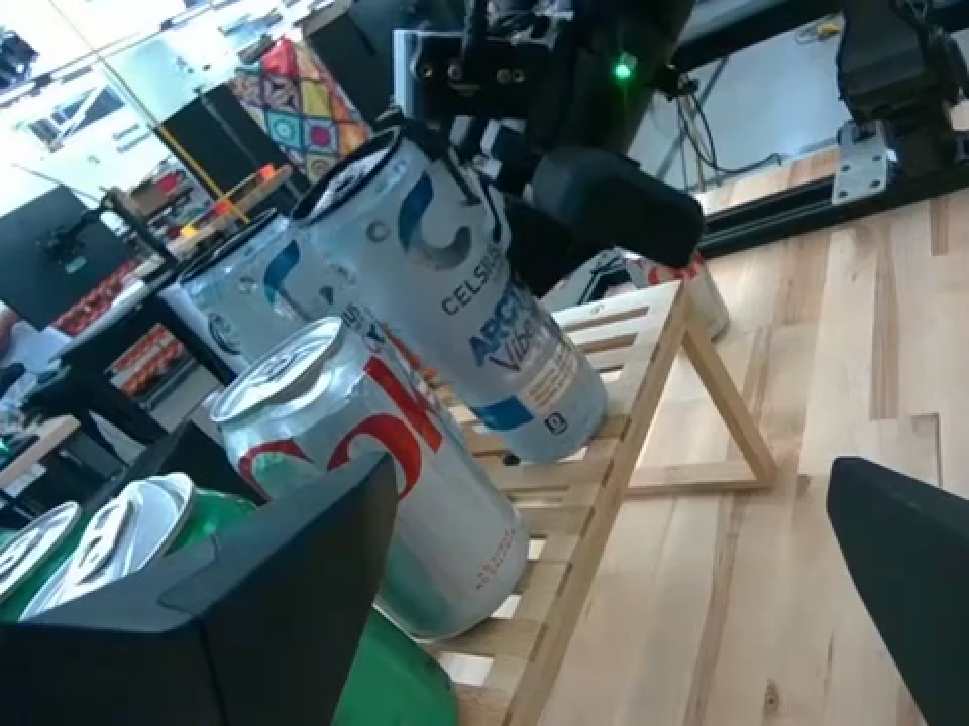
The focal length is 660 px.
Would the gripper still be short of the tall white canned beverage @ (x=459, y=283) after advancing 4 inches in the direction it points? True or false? True.
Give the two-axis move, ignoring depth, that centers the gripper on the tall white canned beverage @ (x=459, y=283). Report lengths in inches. Left by 1.8 inches / up by 0.1 inches.
